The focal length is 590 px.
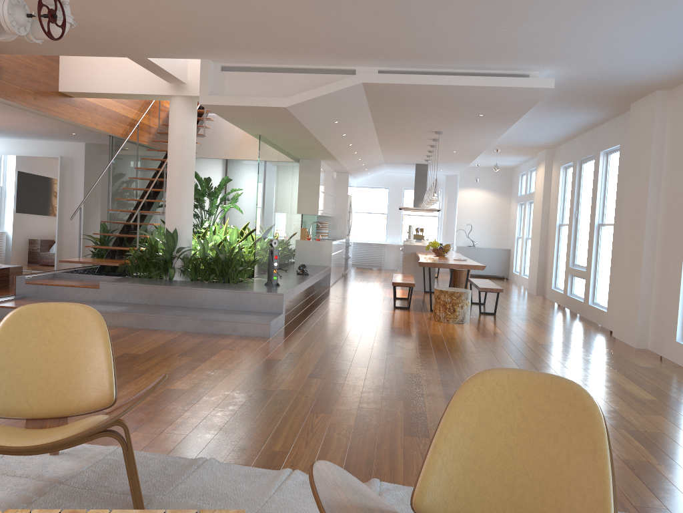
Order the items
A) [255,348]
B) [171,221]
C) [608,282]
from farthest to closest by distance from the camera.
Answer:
[608,282], [171,221], [255,348]

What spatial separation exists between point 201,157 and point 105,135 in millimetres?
2760

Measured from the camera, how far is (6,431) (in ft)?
7.12

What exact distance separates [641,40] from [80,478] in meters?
4.81

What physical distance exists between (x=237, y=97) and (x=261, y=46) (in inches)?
27.2

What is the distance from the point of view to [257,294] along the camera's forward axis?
643 centimetres

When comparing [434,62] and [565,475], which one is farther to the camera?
[434,62]

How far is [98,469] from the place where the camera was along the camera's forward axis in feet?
8.73

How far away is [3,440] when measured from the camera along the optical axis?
6.65ft

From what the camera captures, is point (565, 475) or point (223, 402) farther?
point (223, 402)

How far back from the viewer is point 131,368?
4.43 metres

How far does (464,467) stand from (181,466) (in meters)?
1.52

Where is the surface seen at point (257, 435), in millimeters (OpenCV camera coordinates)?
(-454, 968, 3208)

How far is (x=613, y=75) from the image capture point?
564 cm

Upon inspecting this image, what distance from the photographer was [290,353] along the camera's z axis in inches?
206

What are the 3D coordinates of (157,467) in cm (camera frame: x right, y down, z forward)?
(-85, 97, 272)

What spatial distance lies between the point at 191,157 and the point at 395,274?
3.77 metres

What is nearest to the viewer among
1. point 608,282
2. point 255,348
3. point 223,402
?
point 223,402

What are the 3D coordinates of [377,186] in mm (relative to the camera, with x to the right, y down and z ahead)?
(942, -1840, 15614)

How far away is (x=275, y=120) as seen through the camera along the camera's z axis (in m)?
6.61

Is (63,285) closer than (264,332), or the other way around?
(264,332)

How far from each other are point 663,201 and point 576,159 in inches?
132

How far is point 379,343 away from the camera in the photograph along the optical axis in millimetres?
5871
